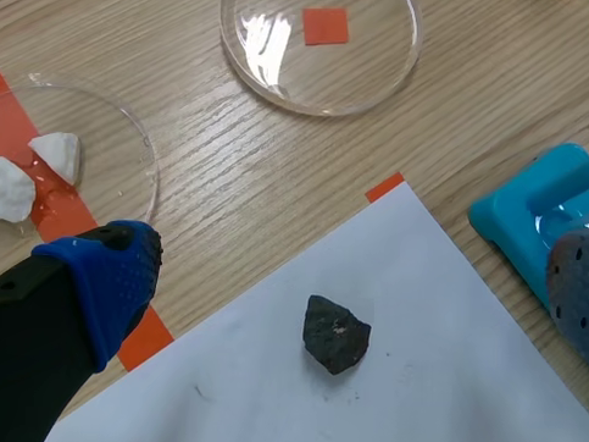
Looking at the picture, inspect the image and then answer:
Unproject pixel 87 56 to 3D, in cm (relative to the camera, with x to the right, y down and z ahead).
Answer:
(-8.9, -7.1, 20.9)

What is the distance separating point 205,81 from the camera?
0.211 metres

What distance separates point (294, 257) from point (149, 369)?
0.226ft

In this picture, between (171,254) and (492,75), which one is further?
(492,75)

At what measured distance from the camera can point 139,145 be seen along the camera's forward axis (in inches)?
7.86

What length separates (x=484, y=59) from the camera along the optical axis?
0.753ft

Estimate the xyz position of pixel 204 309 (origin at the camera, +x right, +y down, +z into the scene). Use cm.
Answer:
(-3.5, 3.4, 18.3)

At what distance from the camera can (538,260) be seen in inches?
7.29

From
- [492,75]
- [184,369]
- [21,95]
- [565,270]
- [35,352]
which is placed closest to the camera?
[35,352]

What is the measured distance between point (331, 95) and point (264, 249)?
7.6cm

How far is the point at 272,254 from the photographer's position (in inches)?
7.54

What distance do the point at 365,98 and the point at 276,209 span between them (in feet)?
0.216

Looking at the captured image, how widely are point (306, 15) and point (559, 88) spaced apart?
0.125 meters

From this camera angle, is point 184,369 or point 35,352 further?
point 184,369

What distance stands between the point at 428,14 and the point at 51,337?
0.727 feet

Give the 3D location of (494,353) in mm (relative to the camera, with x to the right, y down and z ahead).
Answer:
(80, 53, 188)

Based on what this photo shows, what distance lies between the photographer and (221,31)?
21.8cm

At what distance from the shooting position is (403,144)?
212 millimetres

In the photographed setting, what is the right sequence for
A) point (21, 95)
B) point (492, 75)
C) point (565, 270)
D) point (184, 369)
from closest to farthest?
point (565, 270), point (184, 369), point (21, 95), point (492, 75)

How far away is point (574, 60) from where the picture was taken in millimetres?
235

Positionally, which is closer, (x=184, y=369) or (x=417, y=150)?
(x=184, y=369)

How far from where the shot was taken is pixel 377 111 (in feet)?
0.706

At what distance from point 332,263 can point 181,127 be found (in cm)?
8.5
